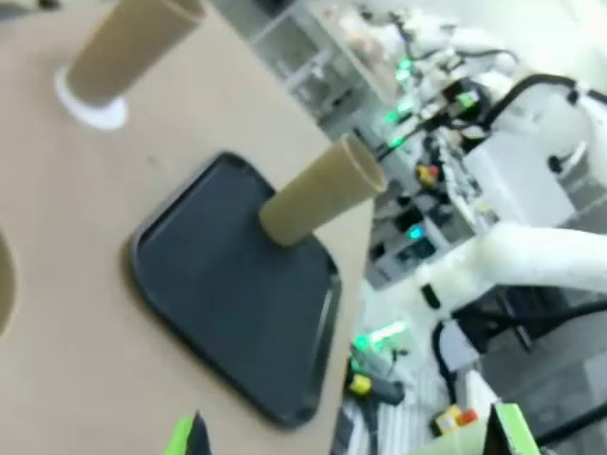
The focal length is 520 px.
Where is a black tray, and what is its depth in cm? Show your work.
Position in the image: (253, 302)
Edges: (169, 204), (325, 365)
Size in the image = sqrt((325 - 169)^2 + (365 - 204)^2) = 224 px
Real size: about 26.1 cm
Depth = focal length * real size / size in the image = 520 * 26.1 / 224 = 60.6 cm
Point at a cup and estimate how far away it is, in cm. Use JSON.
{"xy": [343, 176], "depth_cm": 60.7}
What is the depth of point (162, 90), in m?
0.66
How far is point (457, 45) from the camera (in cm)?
216.3
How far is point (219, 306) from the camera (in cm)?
52.3
